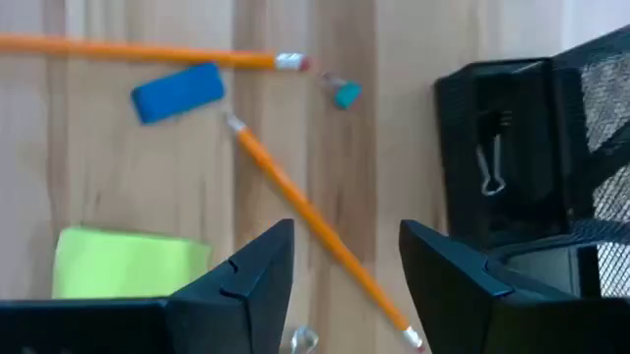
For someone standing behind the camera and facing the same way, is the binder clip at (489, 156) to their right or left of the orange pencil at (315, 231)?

right

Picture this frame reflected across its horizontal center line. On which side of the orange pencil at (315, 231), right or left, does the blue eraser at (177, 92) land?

left

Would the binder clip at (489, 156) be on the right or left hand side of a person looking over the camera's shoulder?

right

